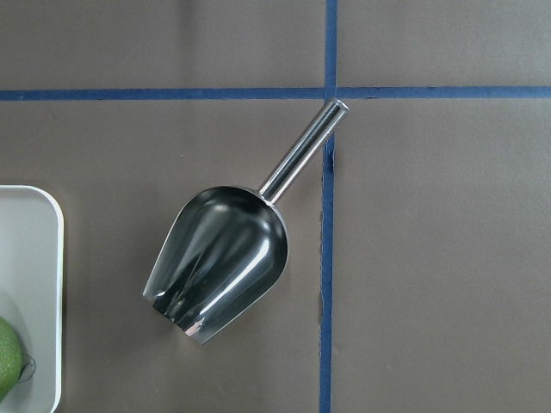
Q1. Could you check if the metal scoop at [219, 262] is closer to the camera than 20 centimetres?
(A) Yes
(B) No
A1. (B)

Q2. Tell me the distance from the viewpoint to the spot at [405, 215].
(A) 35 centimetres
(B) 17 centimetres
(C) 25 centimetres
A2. (A)

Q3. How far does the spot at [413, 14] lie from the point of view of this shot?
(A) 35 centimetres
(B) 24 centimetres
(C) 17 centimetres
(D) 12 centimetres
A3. (A)

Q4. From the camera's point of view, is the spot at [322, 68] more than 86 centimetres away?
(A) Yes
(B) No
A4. (B)

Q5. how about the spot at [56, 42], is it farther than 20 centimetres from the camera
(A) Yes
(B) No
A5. (A)

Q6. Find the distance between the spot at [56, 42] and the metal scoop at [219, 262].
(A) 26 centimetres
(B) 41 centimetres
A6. (A)

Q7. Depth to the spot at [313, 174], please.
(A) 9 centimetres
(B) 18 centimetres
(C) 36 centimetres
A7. (C)

